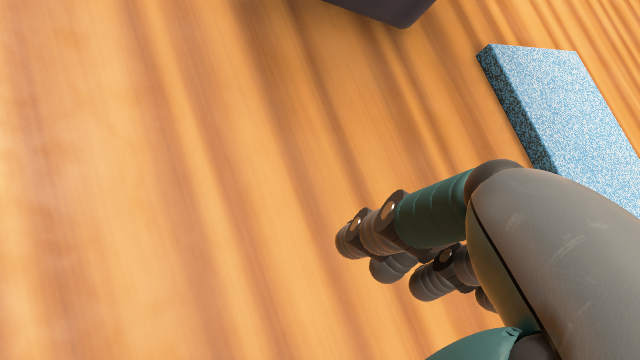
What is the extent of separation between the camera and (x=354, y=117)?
43.8 centimetres

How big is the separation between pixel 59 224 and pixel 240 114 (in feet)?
0.444

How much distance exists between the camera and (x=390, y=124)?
0.457 metres

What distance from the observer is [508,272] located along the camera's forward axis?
10.8 cm

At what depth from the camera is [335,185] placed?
395mm

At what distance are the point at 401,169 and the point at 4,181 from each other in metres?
0.261

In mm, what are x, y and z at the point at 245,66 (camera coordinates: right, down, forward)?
(-50, -76, 402)

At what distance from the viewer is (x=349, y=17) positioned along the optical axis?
1.621 feet

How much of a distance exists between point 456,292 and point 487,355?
325 mm

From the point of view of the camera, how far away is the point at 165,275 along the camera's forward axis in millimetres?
302

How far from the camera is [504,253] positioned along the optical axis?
0.364 ft

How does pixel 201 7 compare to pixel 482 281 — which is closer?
pixel 482 281

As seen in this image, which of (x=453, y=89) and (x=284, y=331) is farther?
(x=453, y=89)

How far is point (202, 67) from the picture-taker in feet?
1.251

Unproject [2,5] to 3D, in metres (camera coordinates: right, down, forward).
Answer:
(-0.172, -0.095, 0.325)

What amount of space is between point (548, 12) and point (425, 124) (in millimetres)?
345

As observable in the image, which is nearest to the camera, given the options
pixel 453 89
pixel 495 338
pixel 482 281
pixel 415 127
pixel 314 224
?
pixel 495 338

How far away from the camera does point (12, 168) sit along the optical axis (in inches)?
11.26

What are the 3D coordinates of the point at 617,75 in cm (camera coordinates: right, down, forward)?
(37.0, -13.0, 74.5)

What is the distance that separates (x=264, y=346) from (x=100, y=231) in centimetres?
10.2

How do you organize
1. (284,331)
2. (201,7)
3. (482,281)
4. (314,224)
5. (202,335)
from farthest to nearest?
(201,7), (314,224), (284,331), (202,335), (482,281)

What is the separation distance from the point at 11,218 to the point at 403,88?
1.027 ft

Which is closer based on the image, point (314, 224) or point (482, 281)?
point (482, 281)
